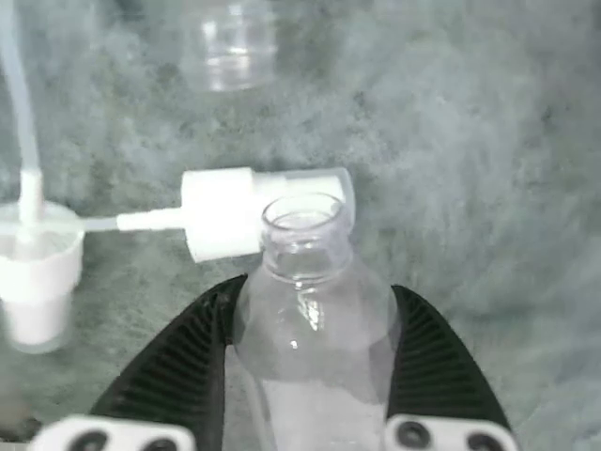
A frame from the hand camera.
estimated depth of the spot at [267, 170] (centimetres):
12
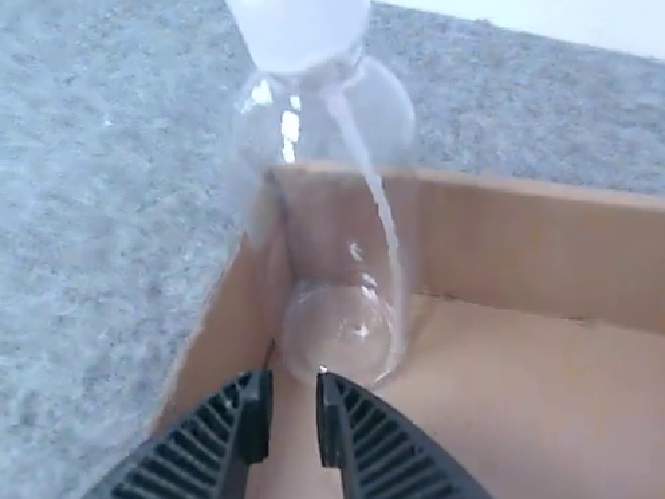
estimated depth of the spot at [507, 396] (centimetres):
18
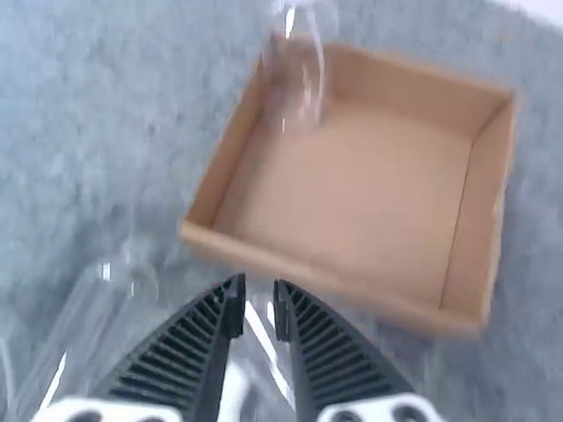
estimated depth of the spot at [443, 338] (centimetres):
24
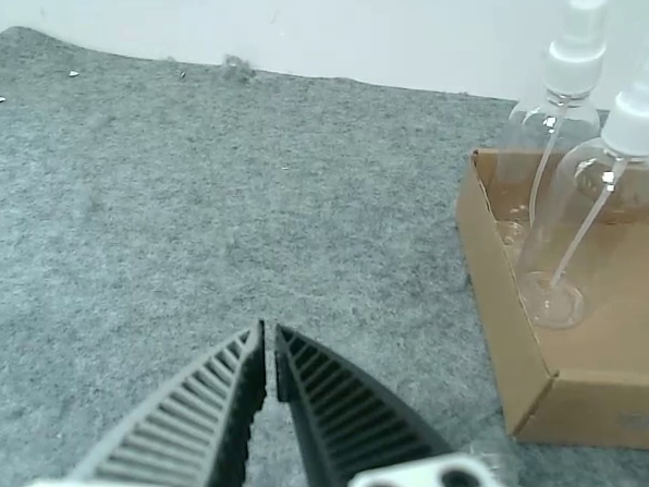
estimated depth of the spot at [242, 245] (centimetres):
36
